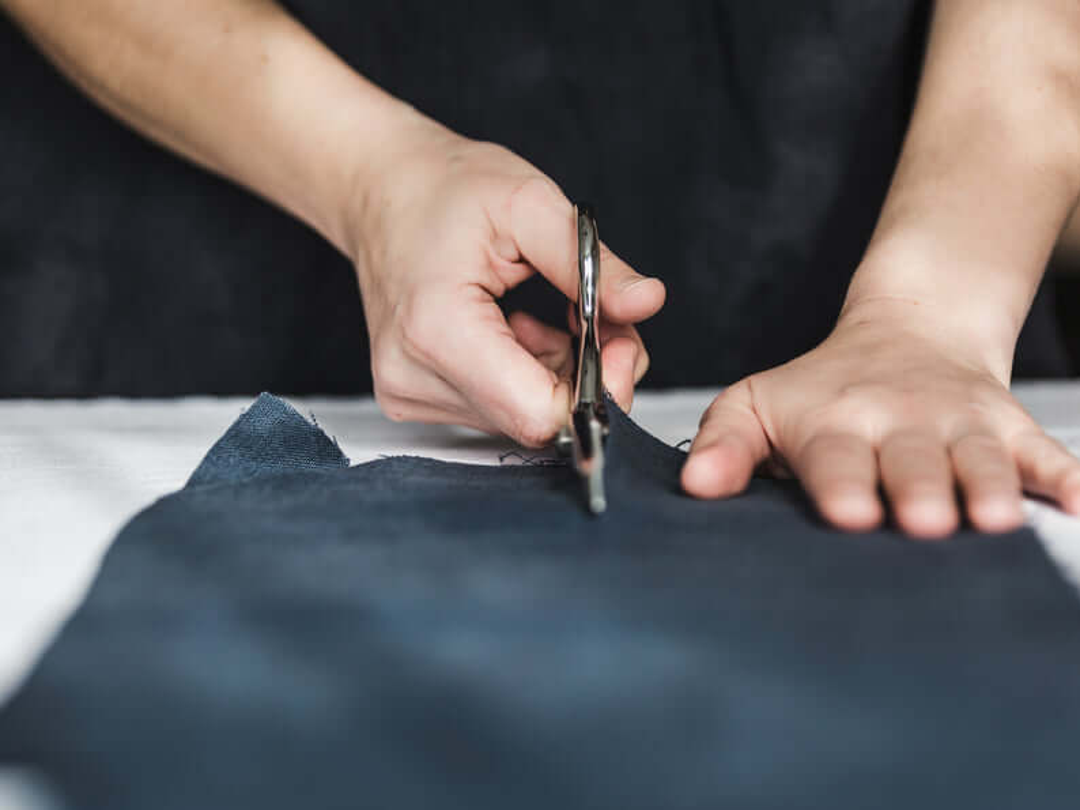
[request] Has the spot at pixel (673, 368) got more than 76 centimetres of space between it and the camera?
[reply] Yes.
[request] From where this photo was taken, how far away is the scissors at (588, 372)? Roughly is fine.
[reply] Roughly 77 centimetres.
[request] What's the distance from my viewpoint to the spot at pixel (105, 49)? Roughly is fine.
[reply] Roughly 105 centimetres.
